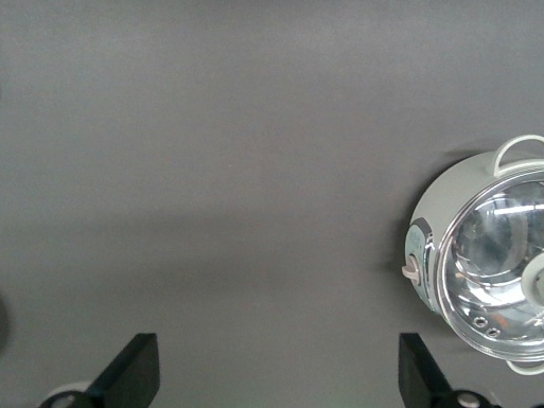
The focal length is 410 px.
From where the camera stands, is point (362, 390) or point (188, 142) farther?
point (362, 390)

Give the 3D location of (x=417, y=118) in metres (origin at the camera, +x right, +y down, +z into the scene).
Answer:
(0.198, -0.117, 0.546)

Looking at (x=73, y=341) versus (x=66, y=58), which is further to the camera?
(x=73, y=341)

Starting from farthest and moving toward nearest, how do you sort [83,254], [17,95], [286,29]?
[83,254] > [17,95] > [286,29]

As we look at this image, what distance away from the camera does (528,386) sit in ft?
2.12

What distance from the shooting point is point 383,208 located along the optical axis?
0.58 m

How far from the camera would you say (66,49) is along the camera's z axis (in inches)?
21.72

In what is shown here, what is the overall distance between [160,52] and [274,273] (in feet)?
1.14

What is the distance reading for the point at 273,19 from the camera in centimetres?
52.6

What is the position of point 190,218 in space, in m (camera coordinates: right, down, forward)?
(-0.117, 0.021, 0.603)

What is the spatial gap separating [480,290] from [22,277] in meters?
0.67

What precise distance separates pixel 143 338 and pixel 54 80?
1.725 feet

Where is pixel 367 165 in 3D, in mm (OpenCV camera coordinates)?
(134, -53, 567)

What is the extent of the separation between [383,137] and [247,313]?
333mm

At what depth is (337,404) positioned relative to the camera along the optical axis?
0.67 m

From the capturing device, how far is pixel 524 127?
54.0 cm

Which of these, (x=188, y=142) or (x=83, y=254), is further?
(x=83, y=254)

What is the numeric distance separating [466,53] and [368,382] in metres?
0.52

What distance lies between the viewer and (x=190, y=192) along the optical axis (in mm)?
592

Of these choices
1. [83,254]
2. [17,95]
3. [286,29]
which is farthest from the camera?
[83,254]

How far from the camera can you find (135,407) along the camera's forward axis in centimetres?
13.6

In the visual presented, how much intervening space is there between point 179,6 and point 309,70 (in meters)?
0.18

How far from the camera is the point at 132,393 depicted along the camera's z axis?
13.3 cm
